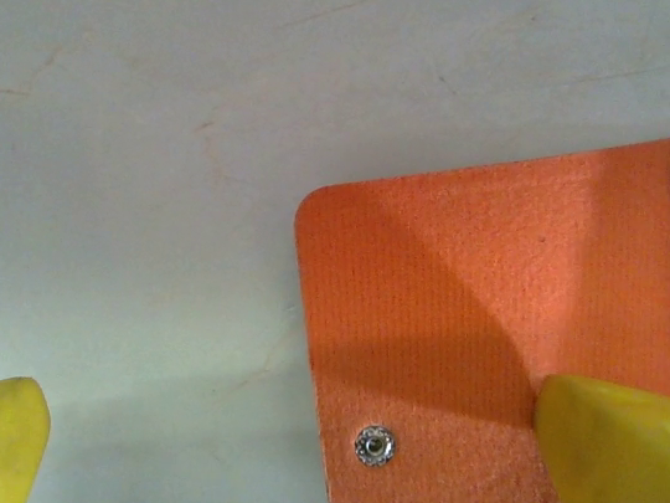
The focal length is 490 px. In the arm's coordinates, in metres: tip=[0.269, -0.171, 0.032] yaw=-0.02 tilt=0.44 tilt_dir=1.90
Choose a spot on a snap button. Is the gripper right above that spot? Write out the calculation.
Snap button: at (377, 447)
Where the gripper would land: (301, 370)
Gap right in the picture ≈ 0.016 m
Gap up in the picture ≈ -0.010 m
Picture right, in the arm's axes = (cos(yaw), sin(yaw)) = (cos(-0.02), sin(-0.02)) = (1.000, -0.020)
Picture up, in the arm's axes = (-sin(yaw), cos(yaw)) = (0.020, 1.000)
Move = gap right × picture right + gap up × picture up = 0.016 × (1.000, -0.020) + (-0.010) × (0.020, 1.000) = (0.016, -0.010) m
New position = tip + move = (0.269, -0.171) + (0.016, -0.010) = (0.285, -0.181) m
Length of the move = √(0.016² + (-0.010)²) = 0.019 m
Lined up (within 0.02 m)? 0.019 < 0.02, so yes
